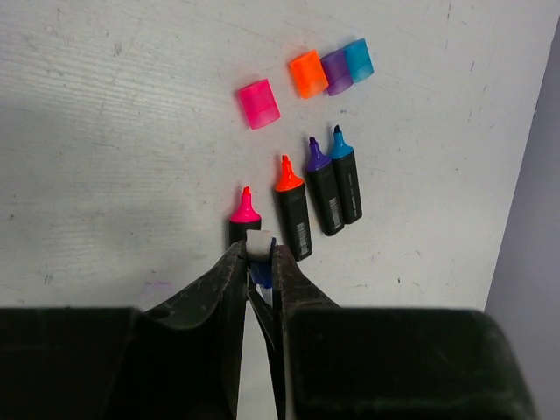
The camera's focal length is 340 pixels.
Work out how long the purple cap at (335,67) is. 3.2 centimetres.
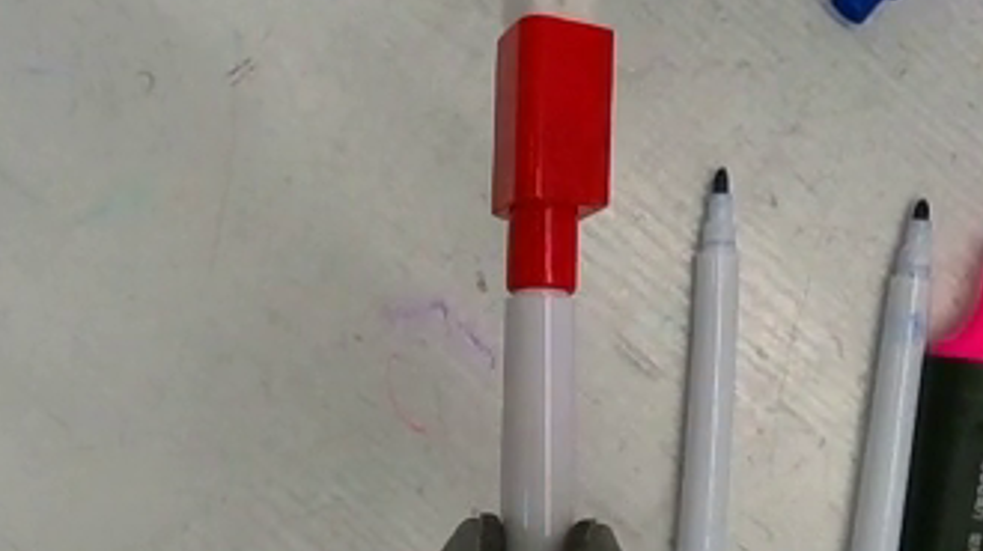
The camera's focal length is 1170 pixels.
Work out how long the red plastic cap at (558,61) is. 3.3 centimetres.
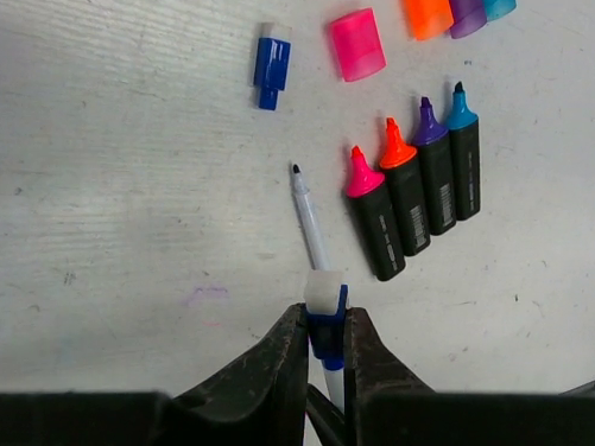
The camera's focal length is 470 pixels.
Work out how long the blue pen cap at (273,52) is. 3.9 centimetres.
